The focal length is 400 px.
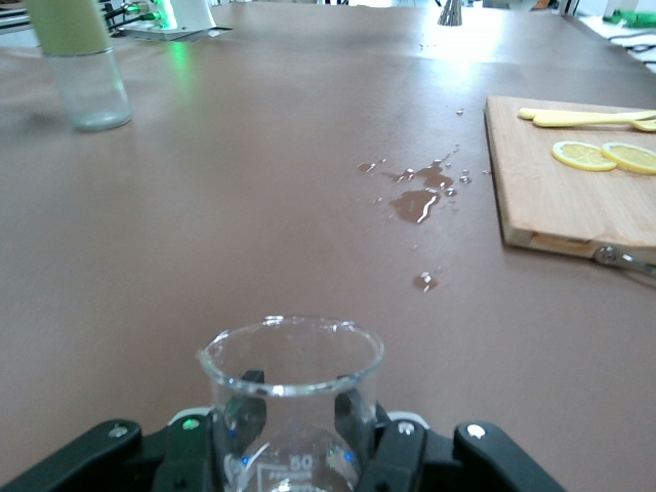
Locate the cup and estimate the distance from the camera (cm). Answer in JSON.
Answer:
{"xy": [292, 396], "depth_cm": 10.3}

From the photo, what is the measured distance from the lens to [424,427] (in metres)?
0.113

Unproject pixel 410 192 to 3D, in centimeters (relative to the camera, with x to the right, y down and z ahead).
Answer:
(7.2, -5.0, 35.7)

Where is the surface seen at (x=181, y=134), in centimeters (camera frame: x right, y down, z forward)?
(-17.4, -13.2, 46.2)

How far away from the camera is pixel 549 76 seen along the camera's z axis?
0.676 metres

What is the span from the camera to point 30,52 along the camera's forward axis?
79.3 centimetres

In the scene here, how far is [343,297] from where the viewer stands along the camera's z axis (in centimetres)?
25.2

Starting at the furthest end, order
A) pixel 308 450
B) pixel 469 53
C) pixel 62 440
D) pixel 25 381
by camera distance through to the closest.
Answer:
1. pixel 469 53
2. pixel 25 381
3. pixel 62 440
4. pixel 308 450

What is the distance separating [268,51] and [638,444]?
844 mm

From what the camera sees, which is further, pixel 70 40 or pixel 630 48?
pixel 630 48

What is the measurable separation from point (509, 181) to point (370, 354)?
0.228 metres

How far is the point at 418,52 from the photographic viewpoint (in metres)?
0.807

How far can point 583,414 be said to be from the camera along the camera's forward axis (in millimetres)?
189

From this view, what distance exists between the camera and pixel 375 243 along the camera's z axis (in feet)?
0.973

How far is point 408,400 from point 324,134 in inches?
13.39

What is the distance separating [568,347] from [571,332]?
14 mm

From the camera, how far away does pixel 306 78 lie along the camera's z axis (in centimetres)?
65.1

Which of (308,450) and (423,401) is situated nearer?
(308,450)
